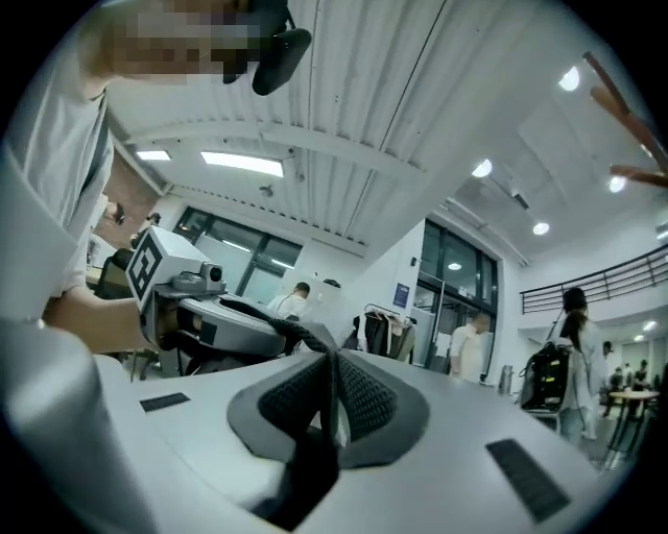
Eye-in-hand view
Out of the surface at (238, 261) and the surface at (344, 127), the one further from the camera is the surface at (238, 261).
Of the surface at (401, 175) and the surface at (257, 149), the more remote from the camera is the surface at (257, 149).
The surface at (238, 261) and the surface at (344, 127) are 3.14 m apart.
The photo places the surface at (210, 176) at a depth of 2.29 m.
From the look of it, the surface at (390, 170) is 1.27 m from the camera.
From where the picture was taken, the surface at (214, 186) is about 2.58 m away.
